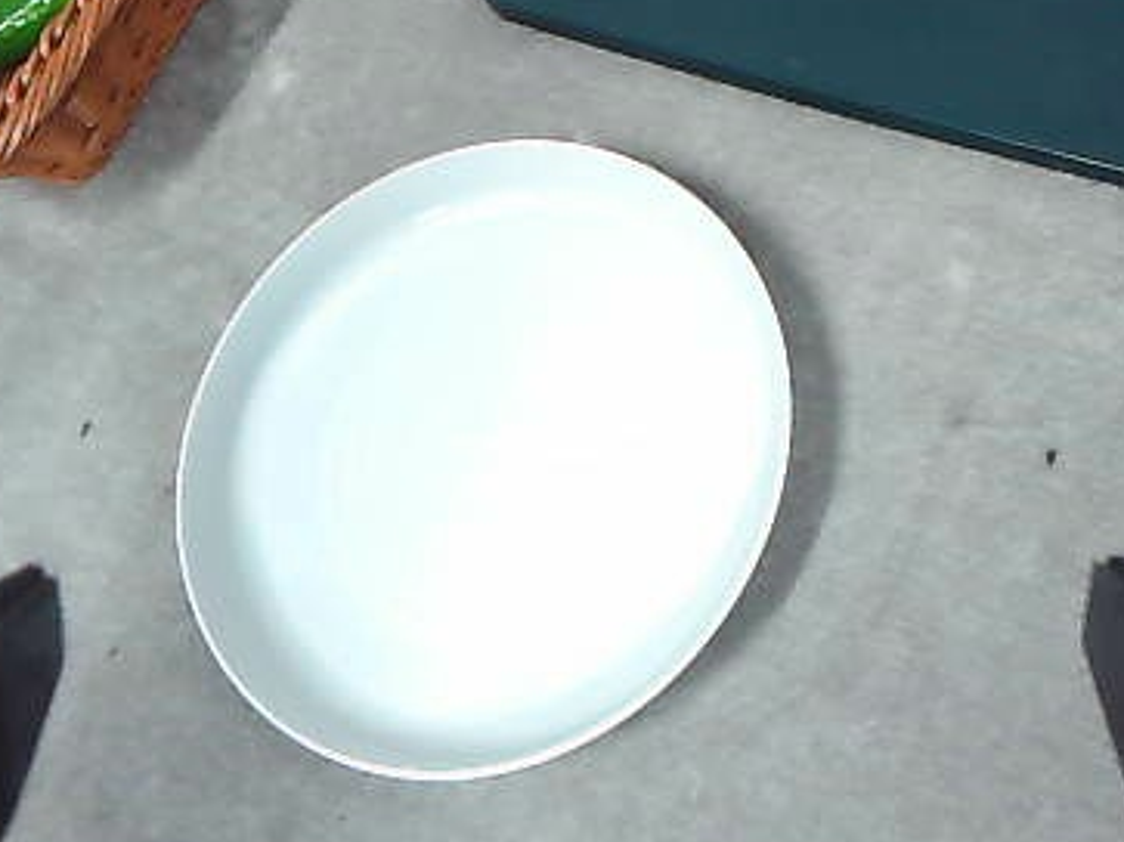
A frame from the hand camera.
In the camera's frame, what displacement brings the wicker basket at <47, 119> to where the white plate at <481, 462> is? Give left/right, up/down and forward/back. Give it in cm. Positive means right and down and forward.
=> (14.7, 10.6, -5.9)
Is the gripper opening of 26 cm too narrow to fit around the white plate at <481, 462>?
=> No.
